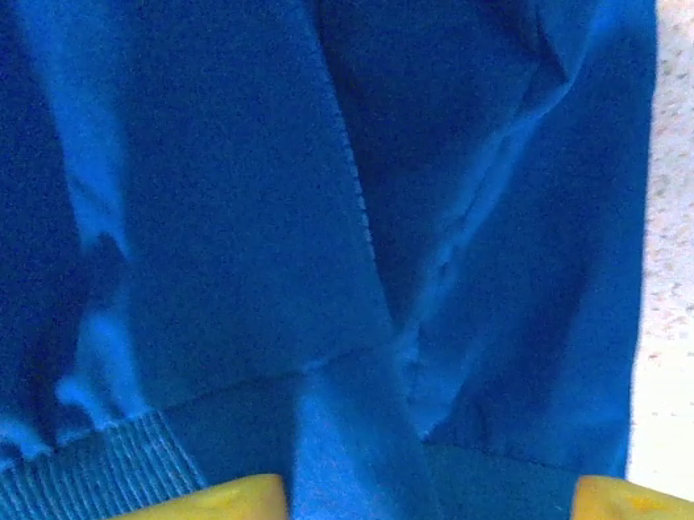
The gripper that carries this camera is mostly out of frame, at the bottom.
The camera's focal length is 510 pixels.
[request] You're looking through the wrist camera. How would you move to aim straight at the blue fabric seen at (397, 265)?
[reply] 0.8 centimetres left, 2.6 centimetres up.
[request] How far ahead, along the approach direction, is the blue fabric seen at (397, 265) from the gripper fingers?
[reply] ~5.1 centimetres.
